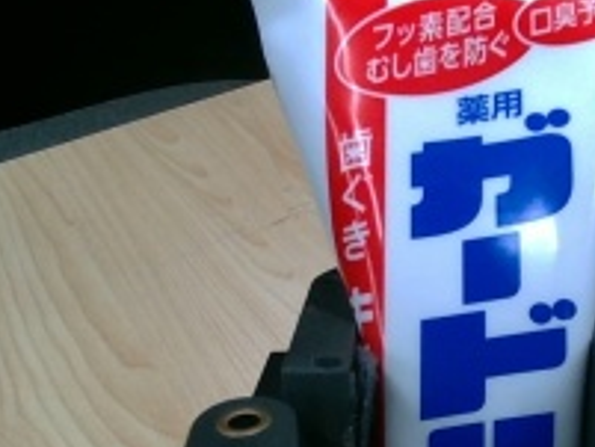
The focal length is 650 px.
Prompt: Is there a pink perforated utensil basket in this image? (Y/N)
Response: N

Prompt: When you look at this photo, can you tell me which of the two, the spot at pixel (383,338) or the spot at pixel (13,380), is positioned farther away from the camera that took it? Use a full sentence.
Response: Of the spot at pixel (383,338) and the spot at pixel (13,380), the one farther from the camera is the spot at pixel (13,380).

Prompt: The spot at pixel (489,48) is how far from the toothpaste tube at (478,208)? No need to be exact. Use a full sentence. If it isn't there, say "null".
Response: The spot at pixel (489,48) lies at a distance from the toothpaste tube at (478,208) of about 2 centimetres.

